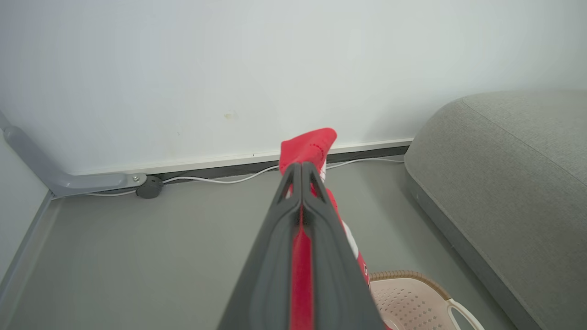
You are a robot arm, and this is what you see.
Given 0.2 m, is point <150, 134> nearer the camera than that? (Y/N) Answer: N
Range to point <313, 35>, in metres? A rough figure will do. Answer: Approximately 0.47 m
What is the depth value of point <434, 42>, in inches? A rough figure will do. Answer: Approximately 21 in
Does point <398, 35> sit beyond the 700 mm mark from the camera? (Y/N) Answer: N
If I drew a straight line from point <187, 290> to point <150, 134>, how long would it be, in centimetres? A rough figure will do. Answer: Approximately 33 cm
